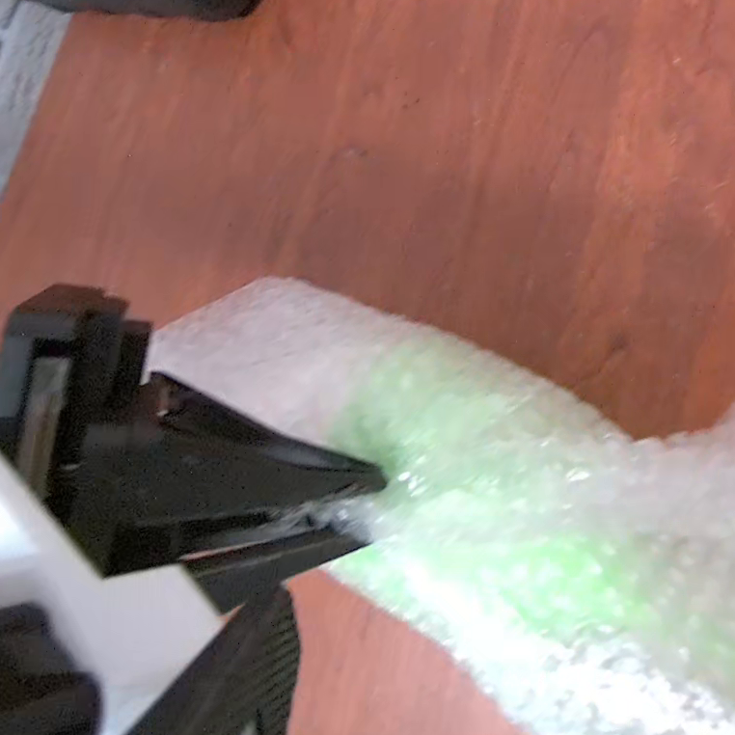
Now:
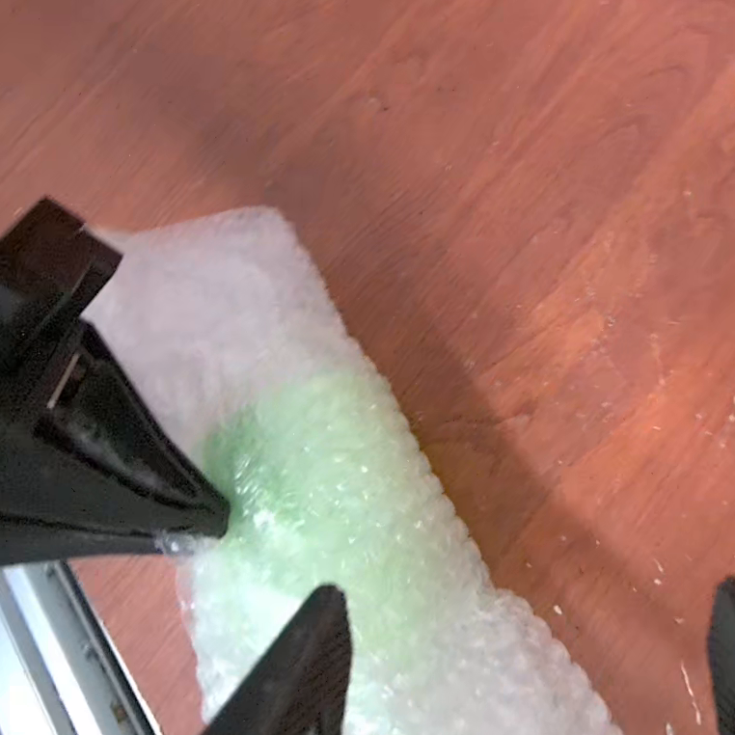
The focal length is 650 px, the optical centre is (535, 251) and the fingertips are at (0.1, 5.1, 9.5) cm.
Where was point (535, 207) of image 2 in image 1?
[540, 157]
